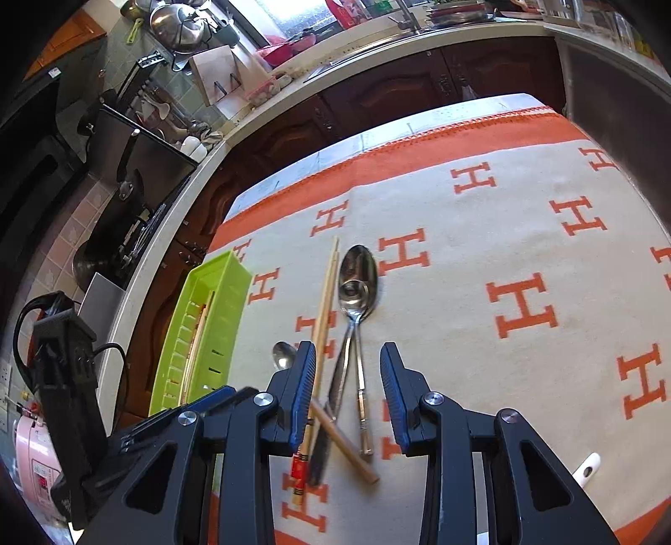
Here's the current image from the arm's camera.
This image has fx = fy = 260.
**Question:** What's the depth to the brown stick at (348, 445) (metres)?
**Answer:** That's 0.159m.

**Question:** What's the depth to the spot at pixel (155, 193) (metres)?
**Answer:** That's 0.707m.

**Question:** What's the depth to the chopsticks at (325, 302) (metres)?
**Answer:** That's 0.238m.

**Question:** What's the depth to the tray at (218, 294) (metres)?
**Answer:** That's 0.268m.

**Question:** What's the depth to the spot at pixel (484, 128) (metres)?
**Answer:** That's 0.264m.

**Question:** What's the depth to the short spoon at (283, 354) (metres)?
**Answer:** That's 0.218m.

